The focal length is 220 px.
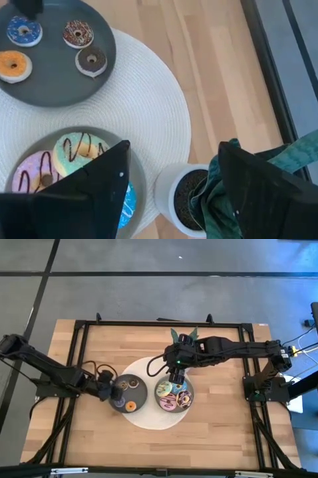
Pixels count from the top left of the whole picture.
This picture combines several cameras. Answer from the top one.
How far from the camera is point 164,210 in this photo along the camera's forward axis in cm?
31.0

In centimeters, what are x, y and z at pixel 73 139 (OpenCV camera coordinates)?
(-11.7, 2.8, 29.2)

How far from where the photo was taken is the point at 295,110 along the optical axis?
151.6cm

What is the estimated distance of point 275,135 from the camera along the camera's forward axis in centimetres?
42.6

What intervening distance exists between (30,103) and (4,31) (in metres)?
0.118

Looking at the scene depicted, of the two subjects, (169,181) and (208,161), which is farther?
(208,161)

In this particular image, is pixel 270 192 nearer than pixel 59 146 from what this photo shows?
Yes

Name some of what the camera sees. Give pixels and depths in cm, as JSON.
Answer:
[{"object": "pink donut", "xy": [38, 174], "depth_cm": 27.1}, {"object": "dark grey plate", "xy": [47, 83], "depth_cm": 33.2}, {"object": "green striped donut", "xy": [77, 149], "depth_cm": 27.9}, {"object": "potted plant", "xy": [287, 159], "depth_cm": 19.3}]

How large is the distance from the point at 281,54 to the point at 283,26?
0.249 metres

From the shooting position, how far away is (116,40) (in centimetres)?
37.7

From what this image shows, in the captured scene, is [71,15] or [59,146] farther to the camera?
[71,15]

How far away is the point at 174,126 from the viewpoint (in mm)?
372

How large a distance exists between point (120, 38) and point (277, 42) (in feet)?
5.223

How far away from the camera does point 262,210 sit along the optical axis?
2.82 inches

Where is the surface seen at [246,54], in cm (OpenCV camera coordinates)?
(18.2, -13.5, 44.7)

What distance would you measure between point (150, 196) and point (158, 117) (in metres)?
0.128

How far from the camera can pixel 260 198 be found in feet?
0.235

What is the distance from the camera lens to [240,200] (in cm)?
8.4
